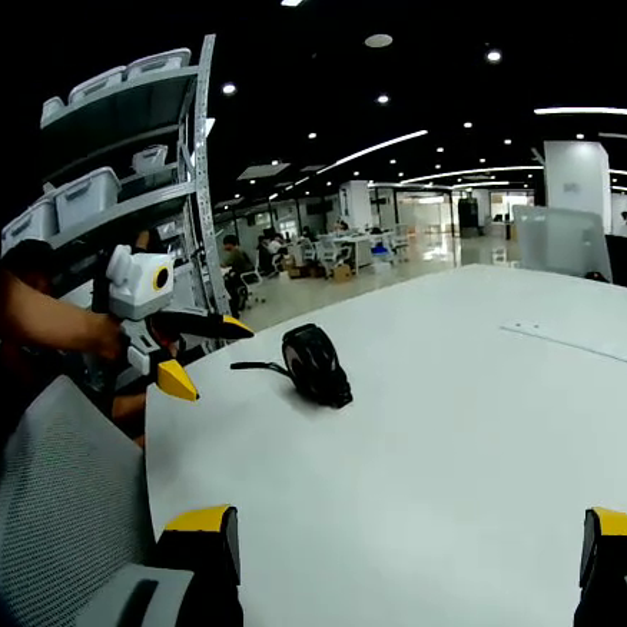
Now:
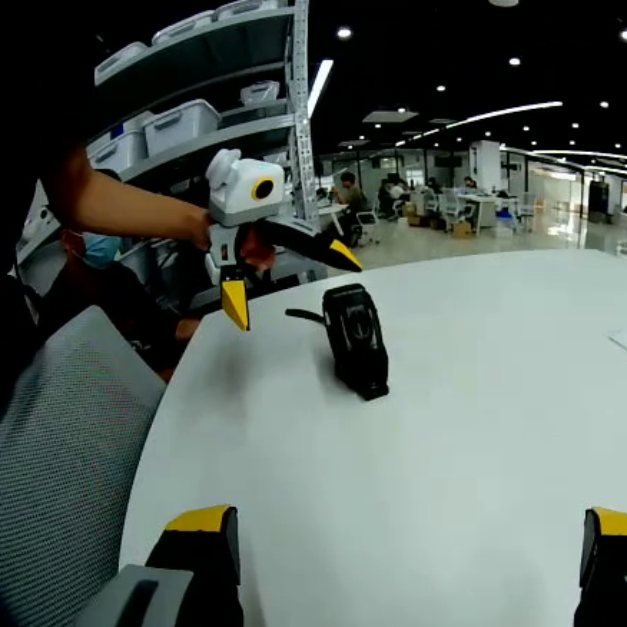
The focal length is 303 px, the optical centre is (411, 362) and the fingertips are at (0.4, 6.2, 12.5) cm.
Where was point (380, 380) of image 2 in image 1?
[344, 391]
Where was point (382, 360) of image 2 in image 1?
[342, 376]
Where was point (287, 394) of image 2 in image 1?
[269, 422]
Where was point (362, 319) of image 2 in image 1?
[324, 347]
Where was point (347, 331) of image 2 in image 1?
[314, 356]
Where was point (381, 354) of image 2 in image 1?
[340, 372]
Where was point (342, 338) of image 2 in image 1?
[309, 364]
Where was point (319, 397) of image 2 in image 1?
[296, 417]
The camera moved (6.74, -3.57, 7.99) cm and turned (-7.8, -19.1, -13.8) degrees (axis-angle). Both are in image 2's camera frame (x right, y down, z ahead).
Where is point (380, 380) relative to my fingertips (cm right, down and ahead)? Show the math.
Match in image 1: (344, 391)
Lens distortion: small
Corrected for the turn = (344, 391) rotated by (7.8, 19.1, 13.8) degrees = (446, 345)
Parallax in x = 446 − 380 = 66 px
Pixels from centre = 446 − 411 = 35 px
Depth = (focal length × move right − pixels from centre × move ahead) / parallax = (303 × 6.74 − 35 × 7.99) / 66 = (2042.22 − 279.65) / 66 = 1762.57 / 66 = 26.7 cm
Right of the camera = (x − centre x) × depth / focal length = (380 − 411) × 26.7 / 303 = -2.7 cm
Down from the camera = (y − centre y) × depth / focal length = (380 − 362) × 26.7 / 303 = 1.6 cm
From the fingertips = (right, down, depth) − fingertips = (-2.7, 1.6, 26.7) − (0.4, 6.2, 12.5) = (-3.1, -4.6, 14.2) cm
Between the fingers? no
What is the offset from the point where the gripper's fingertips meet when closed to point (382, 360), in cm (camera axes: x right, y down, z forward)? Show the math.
Match in image 1: (342, 376)
Lens distortion: small
Corrected for the turn = (342, 376) rotated by (7.8, 19.1, 13.8) degrees = (447, 330)
Parallax in x = 447 − 382 = 65 px
Pixels from centre = 447 − 411 = 36 px
Depth = (focal length × move right − pixels from centre × move ahead) / parallax = (303 × 6.74 − 36 × 7.99) / 65 = (2042.22 − 287.64) / 65 = 1754.58 / 65 = 27.0 cm
Right of the camera = (x − centre x) × depth / focal length = (382 − 411) × 27.0 / 303 = -2.6 cm
Down from the camera = (y − centre y) × depth / focal length = (360 − 362) × 27.0 / 303 = -0.2 cm
From the fingertips = (right, down, depth) − fingertips = (-2.6, -0.2, 27.0) − (0.4, 6.2, 12.5) = (-3.0, -6.4, 14.5) cm
Between the fingers? no
